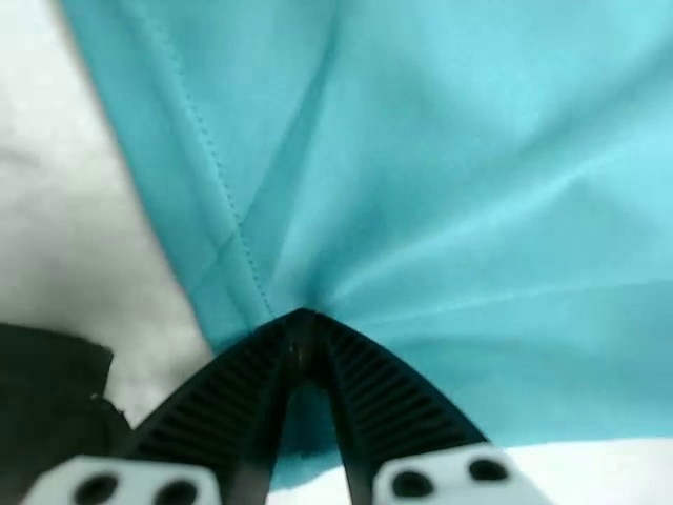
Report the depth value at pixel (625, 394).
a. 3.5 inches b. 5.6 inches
b. 5.6 inches

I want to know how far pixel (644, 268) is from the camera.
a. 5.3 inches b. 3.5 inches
a. 5.3 inches

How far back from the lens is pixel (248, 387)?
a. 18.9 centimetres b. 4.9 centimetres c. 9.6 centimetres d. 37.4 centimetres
c. 9.6 centimetres

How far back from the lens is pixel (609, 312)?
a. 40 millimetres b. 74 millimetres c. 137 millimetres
c. 137 millimetres

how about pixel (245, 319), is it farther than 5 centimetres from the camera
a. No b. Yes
b. Yes

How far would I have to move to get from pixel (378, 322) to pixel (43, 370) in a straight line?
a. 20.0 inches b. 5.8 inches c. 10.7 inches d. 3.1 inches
d. 3.1 inches

